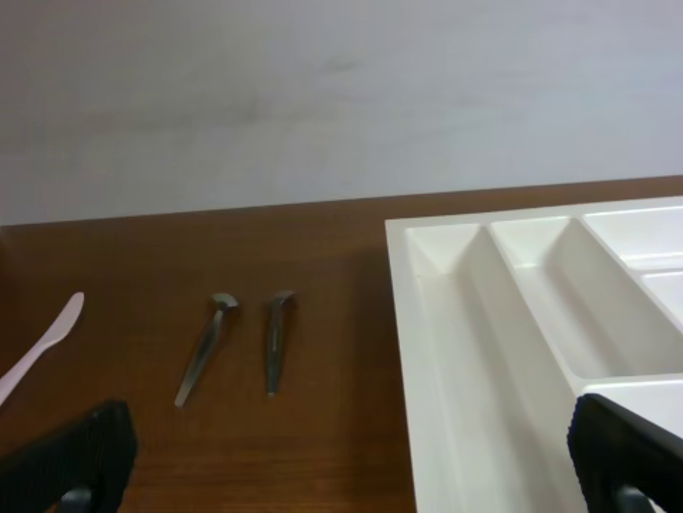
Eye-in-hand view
point (453,331) vs point (562,50) nearer: Point (453,331)
spoons position in the image: (209,341)
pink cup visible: N
knife in frame: Y
